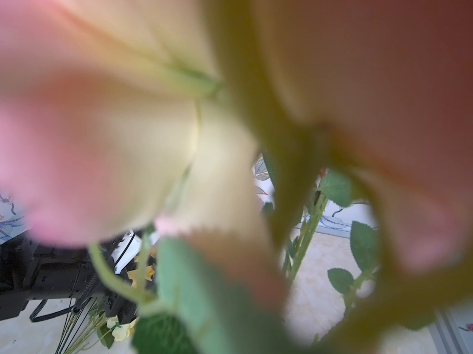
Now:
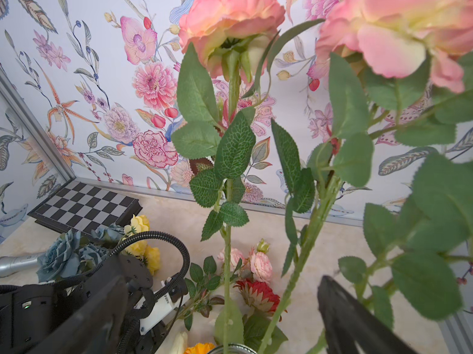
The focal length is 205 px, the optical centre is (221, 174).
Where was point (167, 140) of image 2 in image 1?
hidden
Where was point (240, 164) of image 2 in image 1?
moved
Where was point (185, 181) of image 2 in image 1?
hidden
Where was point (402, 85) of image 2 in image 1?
moved
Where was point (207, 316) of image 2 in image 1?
hidden
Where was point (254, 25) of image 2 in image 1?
moved
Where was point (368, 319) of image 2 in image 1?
on the gripper
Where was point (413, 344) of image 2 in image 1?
out of view
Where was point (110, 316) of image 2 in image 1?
on the gripper
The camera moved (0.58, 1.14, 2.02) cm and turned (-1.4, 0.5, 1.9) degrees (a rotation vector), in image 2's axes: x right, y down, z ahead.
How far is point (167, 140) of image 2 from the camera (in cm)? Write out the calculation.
In image 1: hidden, so can't triangulate
Estimated depth ≈ 58.6 cm
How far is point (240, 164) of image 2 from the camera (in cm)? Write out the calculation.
In image 1: it moved, so can't triangulate
Estimated depth ≈ 15.0 cm
